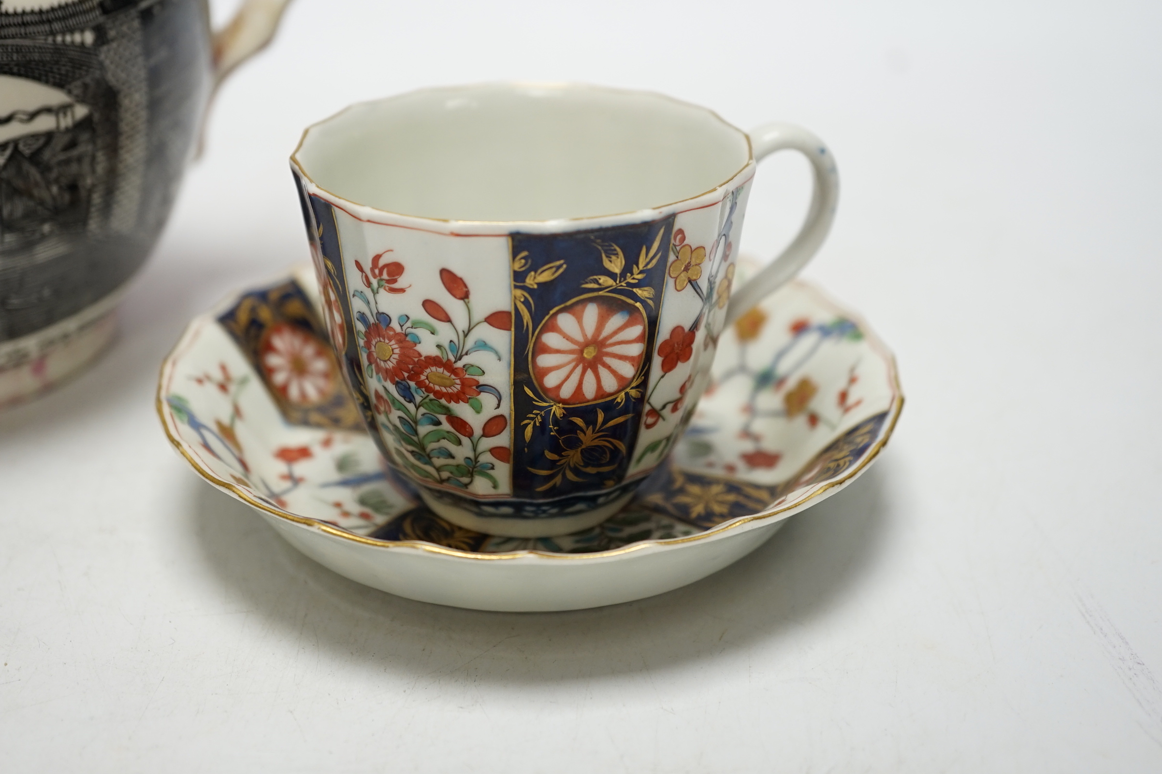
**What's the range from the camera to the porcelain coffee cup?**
Approximately 273 mm.

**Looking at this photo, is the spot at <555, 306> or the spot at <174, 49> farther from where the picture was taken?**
That's the spot at <174, 49>.

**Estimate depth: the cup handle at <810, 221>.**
I'd say 316 mm.

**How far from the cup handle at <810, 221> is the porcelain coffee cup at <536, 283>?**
66 mm or so.

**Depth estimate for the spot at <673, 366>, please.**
Estimated at 292 mm.

